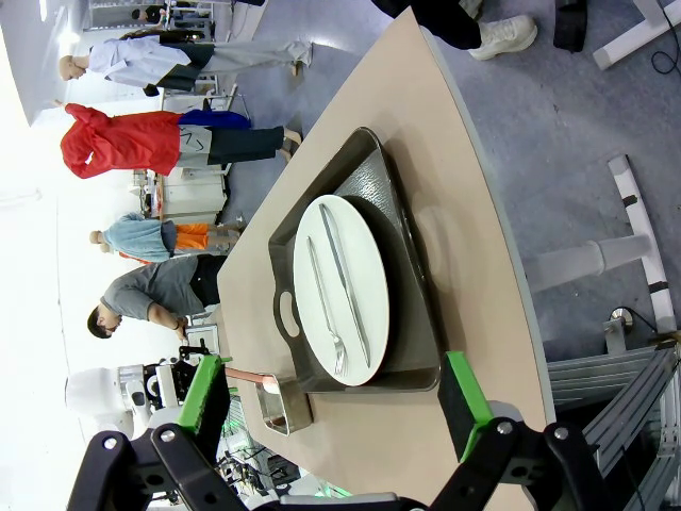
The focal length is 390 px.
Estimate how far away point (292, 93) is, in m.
2.526
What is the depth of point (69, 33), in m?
3.299
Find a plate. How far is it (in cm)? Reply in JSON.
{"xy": [341, 286], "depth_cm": 51.7}
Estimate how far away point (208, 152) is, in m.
2.124
